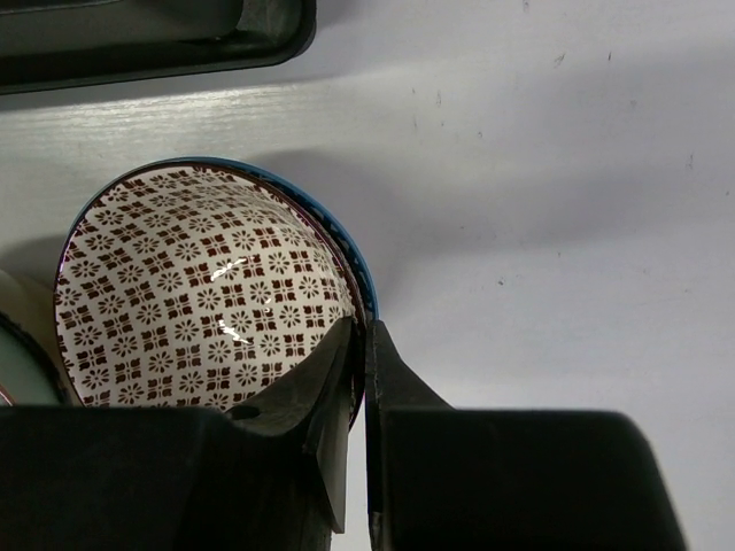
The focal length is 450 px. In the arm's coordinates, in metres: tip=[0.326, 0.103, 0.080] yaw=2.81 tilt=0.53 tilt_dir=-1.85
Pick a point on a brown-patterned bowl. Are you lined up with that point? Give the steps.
Brown-patterned bowl: pixel (200, 284)
Going straight down, the gripper lands at: (360, 329)
Error right in the picture ≈ -0.065 m
Error up in the picture ≈ 0.004 m
Picture right, in the arm's axes = (cos(yaw), sin(yaw)) = (cos(2.81), sin(2.81)) = (-0.946, 0.326)
Picture up, in the arm's axes = (-sin(yaw), cos(yaw)) = (-0.326, -0.946)
Move = error right × picture right + error up × picture up = -0.065 × (-0.946, 0.326) + 0.004 × (-0.326, -0.946) = (0.060, -0.025) m
Target = tip + move = (0.326, 0.103) + (0.060, -0.025) = (0.386, 0.078) m
Length of the move = √(0.060² + (-0.025)²) = 0.065 m
Lined up (within 0.02 m)? 0.065 ≥ 0.02, so no
